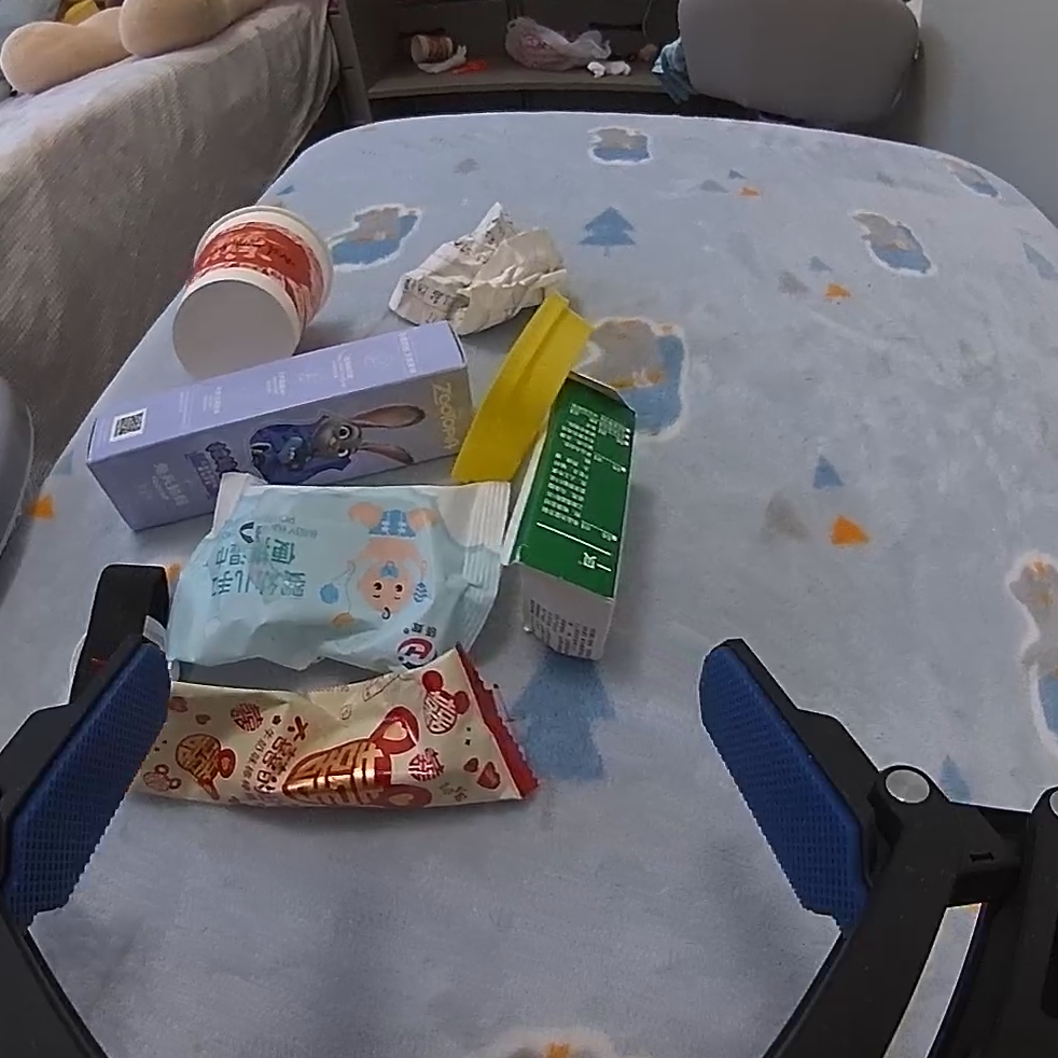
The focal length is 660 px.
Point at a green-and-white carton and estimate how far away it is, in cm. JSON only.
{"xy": [576, 518], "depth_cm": 18.2}
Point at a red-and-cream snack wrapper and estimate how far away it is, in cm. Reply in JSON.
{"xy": [339, 750], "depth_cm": 17.0}
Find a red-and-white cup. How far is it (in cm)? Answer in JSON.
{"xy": [248, 287], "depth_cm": 24.7}
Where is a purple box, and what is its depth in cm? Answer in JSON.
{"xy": [280, 437], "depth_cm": 23.9}
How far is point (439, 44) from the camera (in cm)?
128.8
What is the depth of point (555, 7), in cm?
125.6
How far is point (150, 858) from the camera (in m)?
0.162
